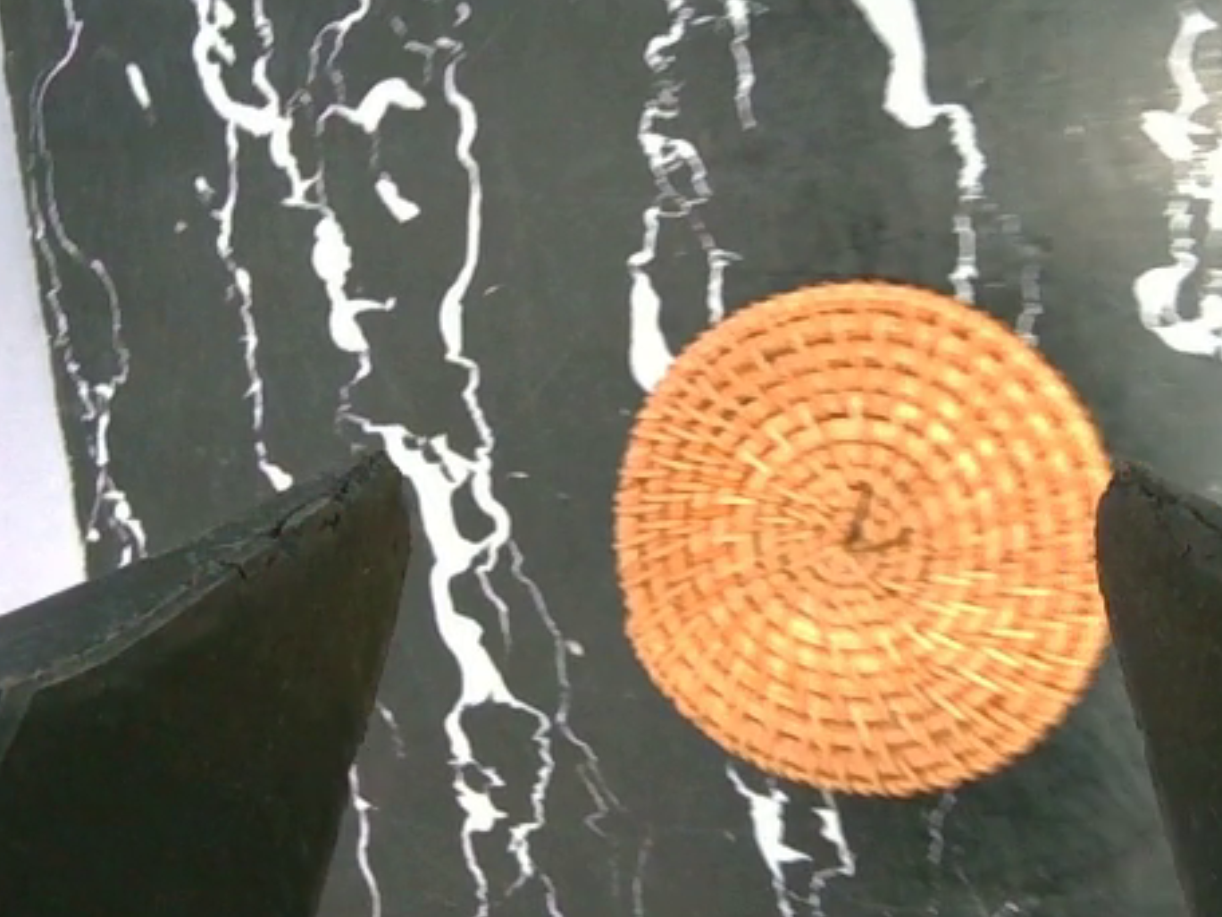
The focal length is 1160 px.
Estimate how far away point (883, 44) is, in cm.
21.7
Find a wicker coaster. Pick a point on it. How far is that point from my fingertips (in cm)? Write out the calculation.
Where the fingertips would meet: at (748, 482), depth ≈ 14.9 cm
Wicker coaster: at (861, 465), depth ≈ 21.8 cm
Forward = object depth − fingertip depth = 21.8 − 14.9 = 6.9 cm
Right of the fingertips ≈ 2.0 cm
Down from the fingertips ≈ 0.5 cm
Total distance = √(forward² + right² + down²) = √(6.9² + 2.0² + 0.5²) = 7.2 cm
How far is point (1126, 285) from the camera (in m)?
0.21
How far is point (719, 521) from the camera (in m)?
0.23
